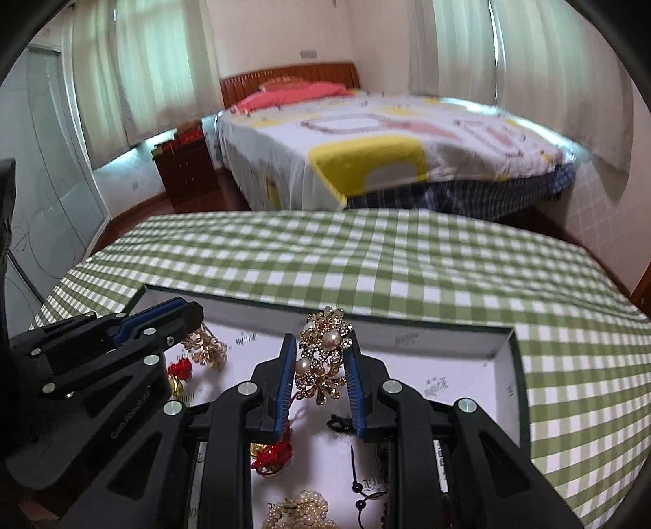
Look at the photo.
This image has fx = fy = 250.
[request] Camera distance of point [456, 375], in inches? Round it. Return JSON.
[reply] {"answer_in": 6}
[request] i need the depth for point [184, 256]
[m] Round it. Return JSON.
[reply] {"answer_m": 0.29}
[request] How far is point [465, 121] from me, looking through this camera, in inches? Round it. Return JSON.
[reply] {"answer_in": 24}
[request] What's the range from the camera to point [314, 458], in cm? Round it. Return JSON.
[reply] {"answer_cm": 12}
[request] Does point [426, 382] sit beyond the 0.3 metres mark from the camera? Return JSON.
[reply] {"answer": false}
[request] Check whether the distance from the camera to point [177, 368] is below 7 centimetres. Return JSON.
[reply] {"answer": false}
